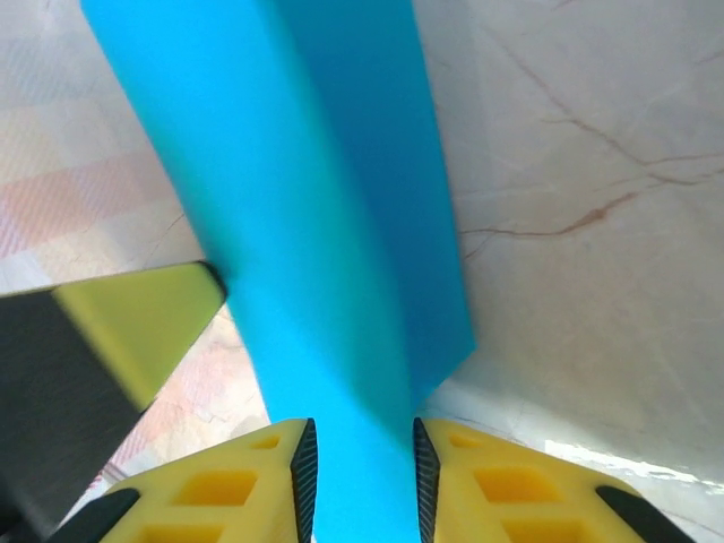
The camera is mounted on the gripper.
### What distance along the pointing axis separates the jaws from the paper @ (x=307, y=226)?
~3.2cm

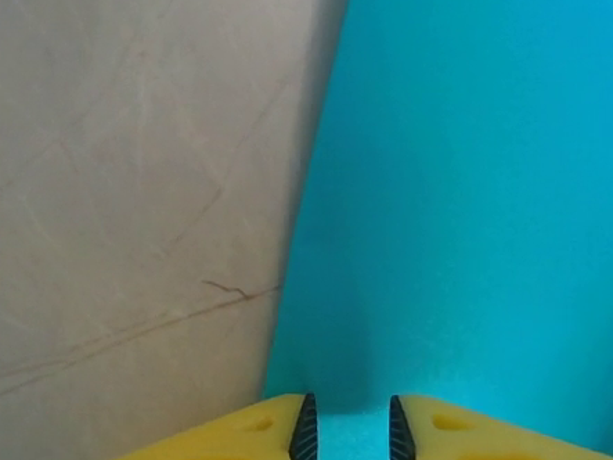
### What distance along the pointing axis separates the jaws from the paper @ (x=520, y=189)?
~2.7cm

